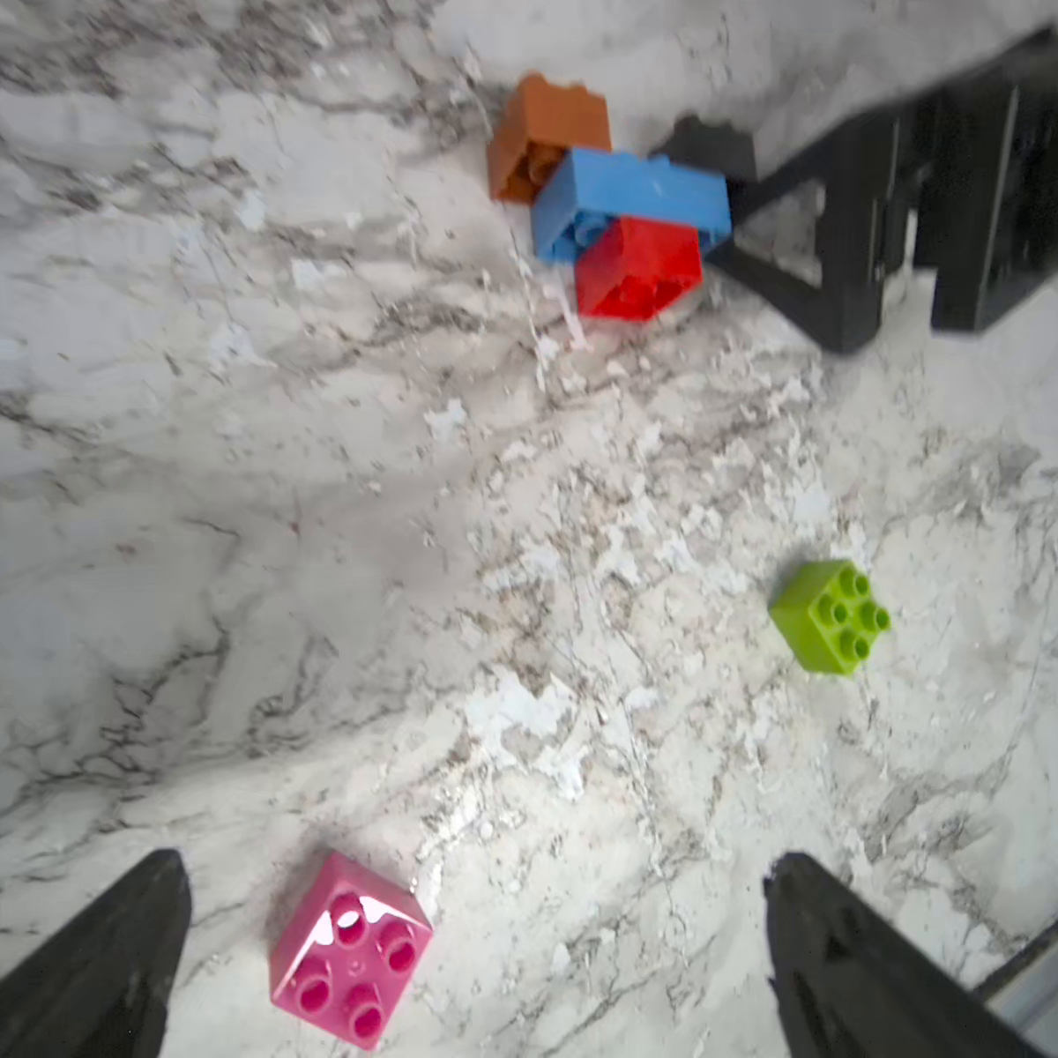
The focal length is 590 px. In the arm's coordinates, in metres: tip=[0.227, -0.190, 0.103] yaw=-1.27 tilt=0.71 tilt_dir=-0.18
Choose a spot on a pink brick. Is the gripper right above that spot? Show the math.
Pink brick: at (356, 938)
Where the gripper would land: (360, 761)
Error right in the image ≈ -0.004 m
Error up in the image ≈ -0.037 m
Image right, in the arm's axes = (cos(yaw), sin(yaw)) = (cos(-1.27), sin(-1.27)) = (0.296, -0.955)
Image up, in the arm's axes = (-sin(yaw), cos(yaw)) = (0.955, 0.296)
Move = error right × image right + error up × image up = -0.004 × (0.296, -0.955) + (-0.037) × (0.955, 0.296) = (-0.037, -0.007) m
New position = tip + move = (0.227, -0.190) + (-0.037, -0.007) = (0.190, -0.197) m
Distance to move = √((-0.037)² + (-0.007)²) = 0.038 m
Lined up (within 0.02 m)? 0.038 ≥ 0.02, so no
